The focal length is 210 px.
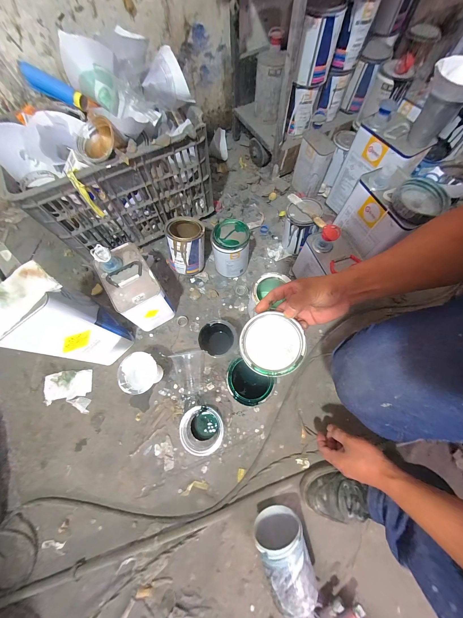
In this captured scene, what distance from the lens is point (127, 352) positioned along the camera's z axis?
0.603 m

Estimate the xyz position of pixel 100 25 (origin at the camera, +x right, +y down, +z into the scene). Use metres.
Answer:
(-0.333, -0.724, 0.543)

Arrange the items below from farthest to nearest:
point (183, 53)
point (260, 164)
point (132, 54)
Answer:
point (260, 164) → point (183, 53) → point (132, 54)

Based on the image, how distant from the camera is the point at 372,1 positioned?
20.88 inches

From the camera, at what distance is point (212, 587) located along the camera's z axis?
44.4 cm

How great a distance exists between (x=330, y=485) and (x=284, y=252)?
627mm

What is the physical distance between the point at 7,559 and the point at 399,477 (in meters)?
0.814

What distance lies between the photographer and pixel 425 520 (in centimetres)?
27.0

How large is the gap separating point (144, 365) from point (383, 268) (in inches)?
20.08

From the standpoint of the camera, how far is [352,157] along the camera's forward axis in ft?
2.020

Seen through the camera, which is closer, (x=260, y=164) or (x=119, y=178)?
(x=119, y=178)

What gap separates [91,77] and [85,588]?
1070 millimetres

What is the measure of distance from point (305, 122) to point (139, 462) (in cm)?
112.9

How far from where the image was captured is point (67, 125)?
0.493 m

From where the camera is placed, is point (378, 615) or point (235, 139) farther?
point (235, 139)

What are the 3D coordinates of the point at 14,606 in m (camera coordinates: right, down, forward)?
(-0.450, 0.615, 0.440)

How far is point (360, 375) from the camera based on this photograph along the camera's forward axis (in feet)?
1.021

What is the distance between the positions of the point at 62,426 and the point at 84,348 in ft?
0.891

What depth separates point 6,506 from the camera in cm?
51.3

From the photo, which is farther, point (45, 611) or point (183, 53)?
point (183, 53)

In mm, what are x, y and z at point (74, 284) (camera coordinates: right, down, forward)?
(-518, -80, 703)

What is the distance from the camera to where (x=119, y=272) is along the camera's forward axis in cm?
51.5

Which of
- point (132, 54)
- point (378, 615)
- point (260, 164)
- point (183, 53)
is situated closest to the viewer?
point (378, 615)
